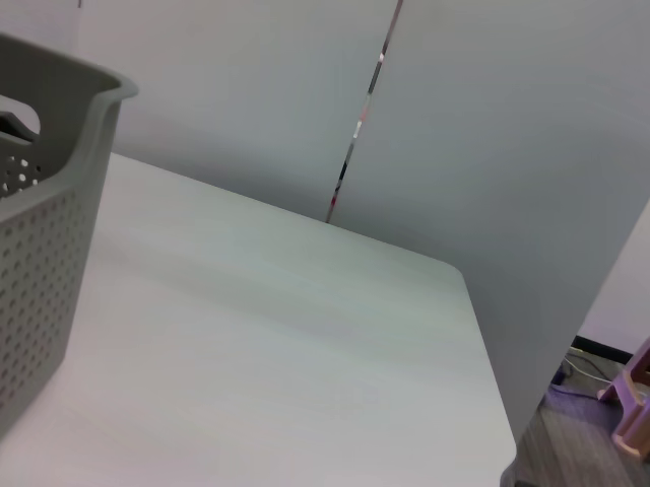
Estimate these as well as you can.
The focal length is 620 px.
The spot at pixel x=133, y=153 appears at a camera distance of 0.870 m.
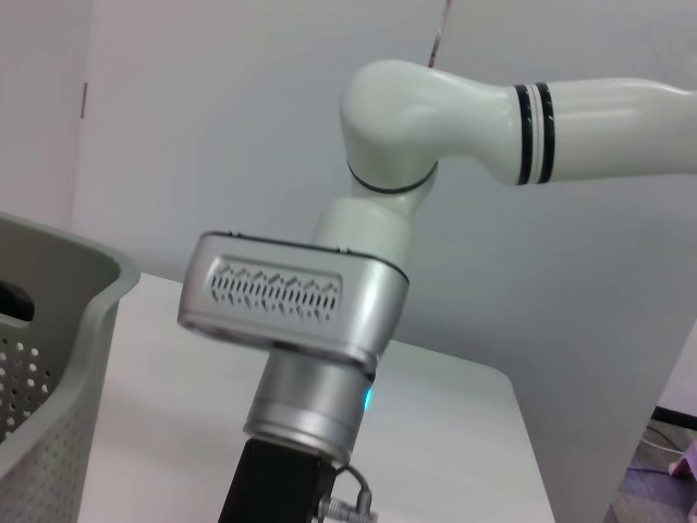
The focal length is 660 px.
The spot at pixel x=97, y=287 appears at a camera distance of 0.365 m.
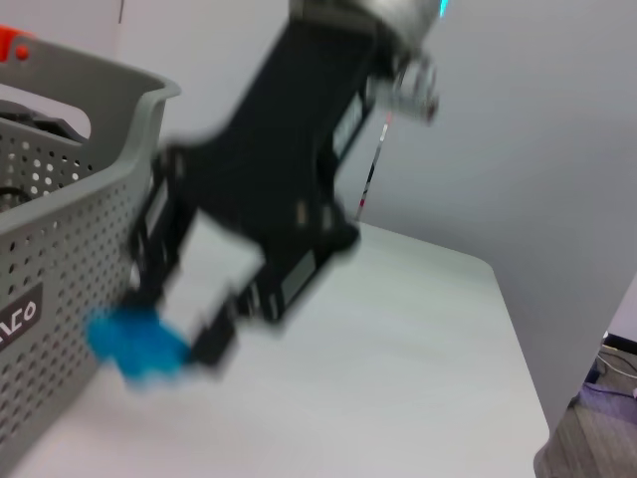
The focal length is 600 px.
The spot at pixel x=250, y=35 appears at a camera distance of 0.825 m.
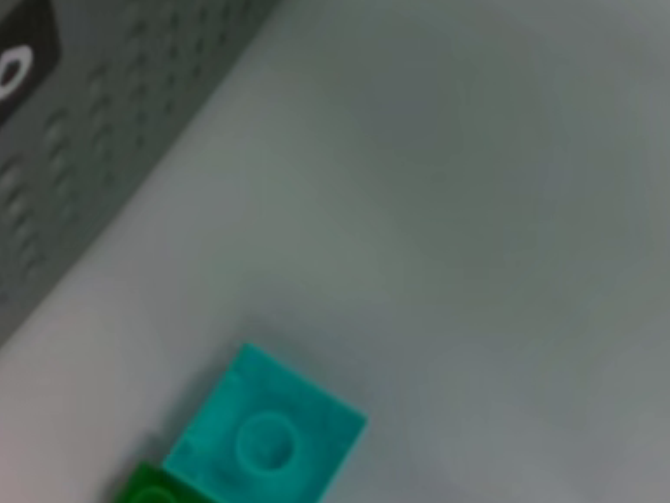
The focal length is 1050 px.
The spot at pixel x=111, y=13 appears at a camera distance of 0.157 m.
